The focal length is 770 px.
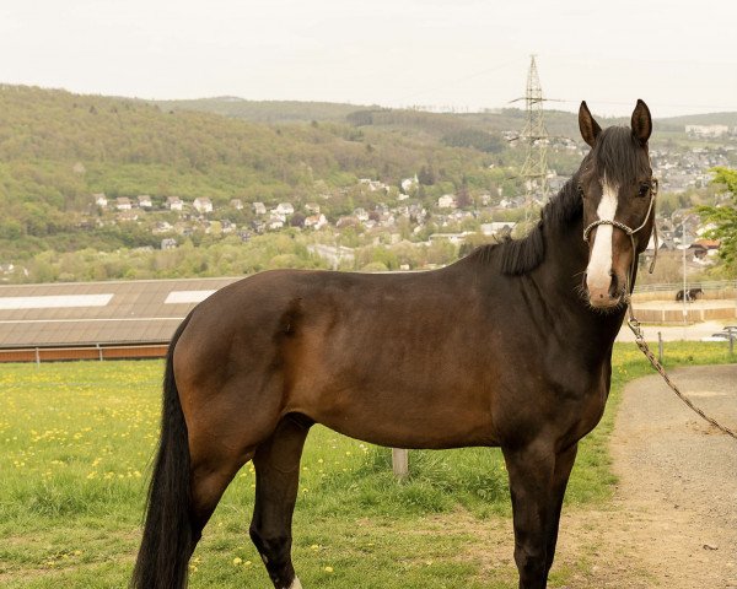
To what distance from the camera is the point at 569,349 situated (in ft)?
14.9

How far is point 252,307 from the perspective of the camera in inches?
191

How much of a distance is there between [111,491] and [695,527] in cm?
582

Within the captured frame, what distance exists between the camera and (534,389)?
449 centimetres

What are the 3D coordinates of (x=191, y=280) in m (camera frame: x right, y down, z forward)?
(-10.94, -0.87, 47.72)

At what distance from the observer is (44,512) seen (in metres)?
7.61

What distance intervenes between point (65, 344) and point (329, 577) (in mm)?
35996

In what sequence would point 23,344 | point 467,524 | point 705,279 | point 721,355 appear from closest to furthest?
point 467,524 → point 721,355 → point 23,344 → point 705,279

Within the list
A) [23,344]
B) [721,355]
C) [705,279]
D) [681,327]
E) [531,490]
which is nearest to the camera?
[531,490]

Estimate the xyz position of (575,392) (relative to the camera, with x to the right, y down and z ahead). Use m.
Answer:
(1.20, 0.57, 4.49)

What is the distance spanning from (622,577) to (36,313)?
4284 cm

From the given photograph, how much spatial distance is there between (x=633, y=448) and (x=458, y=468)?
13.2 ft

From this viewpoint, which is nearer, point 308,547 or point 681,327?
point 308,547

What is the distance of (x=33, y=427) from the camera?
13.4 metres

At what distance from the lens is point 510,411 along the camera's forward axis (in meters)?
4.50

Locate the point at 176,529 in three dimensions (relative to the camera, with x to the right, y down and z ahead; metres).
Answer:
(-1.19, 1.46, 4.80)

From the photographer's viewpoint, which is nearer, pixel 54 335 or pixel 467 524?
pixel 467 524

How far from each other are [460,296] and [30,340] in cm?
3867

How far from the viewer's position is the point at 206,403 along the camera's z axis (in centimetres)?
480

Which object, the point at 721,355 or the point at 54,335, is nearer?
the point at 721,355

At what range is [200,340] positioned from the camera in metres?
4.82

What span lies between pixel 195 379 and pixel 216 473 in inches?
23.6

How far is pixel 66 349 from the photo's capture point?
3862 cm
